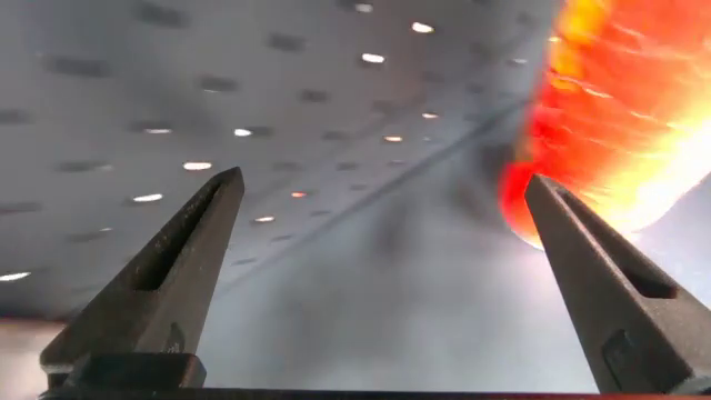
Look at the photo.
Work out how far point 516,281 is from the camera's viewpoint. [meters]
About 0.183 m
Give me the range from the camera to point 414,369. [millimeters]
About 173 mm
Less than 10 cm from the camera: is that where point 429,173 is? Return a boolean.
False
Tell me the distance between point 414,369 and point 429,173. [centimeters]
About 10.6 cm
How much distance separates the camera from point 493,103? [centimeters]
About 20.1 cm
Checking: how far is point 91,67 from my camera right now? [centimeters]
About 9.4 cm
